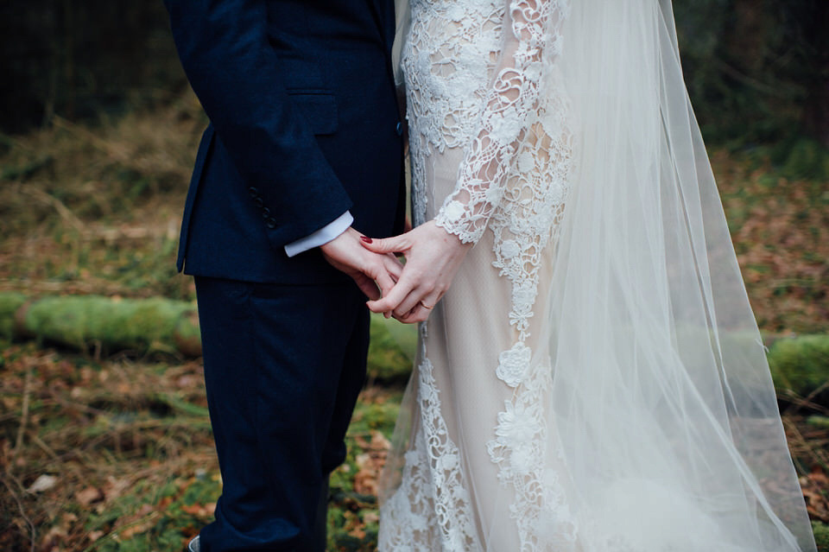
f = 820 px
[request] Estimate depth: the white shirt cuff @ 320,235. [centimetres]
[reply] Approx. 108.1 centimetres.
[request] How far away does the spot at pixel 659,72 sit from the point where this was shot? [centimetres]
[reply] Approx. 123.7 centimetres.
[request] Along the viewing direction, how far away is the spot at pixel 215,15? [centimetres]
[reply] Approx. 99.6 centimetres.
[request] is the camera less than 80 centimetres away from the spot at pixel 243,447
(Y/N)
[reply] N.
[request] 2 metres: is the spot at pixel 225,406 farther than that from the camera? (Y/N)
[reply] N.
